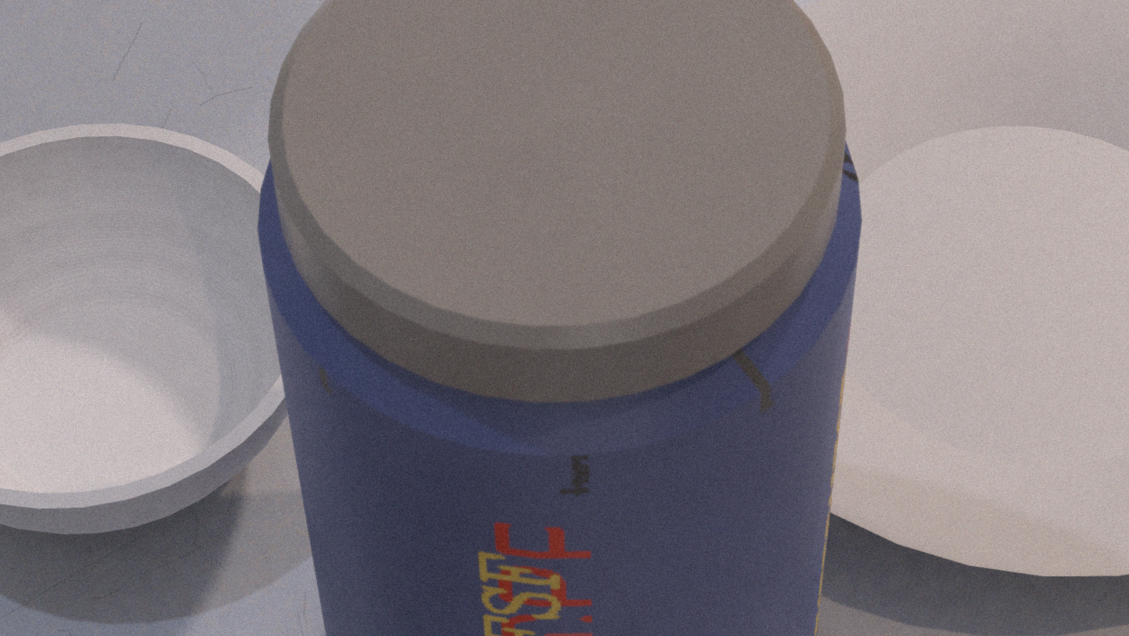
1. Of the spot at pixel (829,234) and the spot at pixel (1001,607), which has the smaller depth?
The spot at pixel (829,234)
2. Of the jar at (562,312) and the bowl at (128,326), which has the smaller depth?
The jar
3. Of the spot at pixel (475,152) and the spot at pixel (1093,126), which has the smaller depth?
The spot at pixel (475,152)
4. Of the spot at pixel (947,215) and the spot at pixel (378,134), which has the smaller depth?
The spot at pixel (378,134)
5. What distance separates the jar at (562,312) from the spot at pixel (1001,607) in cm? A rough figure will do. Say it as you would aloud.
Seventeen centimetres
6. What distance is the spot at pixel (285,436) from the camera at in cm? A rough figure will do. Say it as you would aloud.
Fifty centimetres
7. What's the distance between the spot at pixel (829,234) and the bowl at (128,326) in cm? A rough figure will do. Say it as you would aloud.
Nineteen centimetres
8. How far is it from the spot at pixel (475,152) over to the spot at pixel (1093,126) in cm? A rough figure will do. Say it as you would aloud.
Twenty-two centimetres
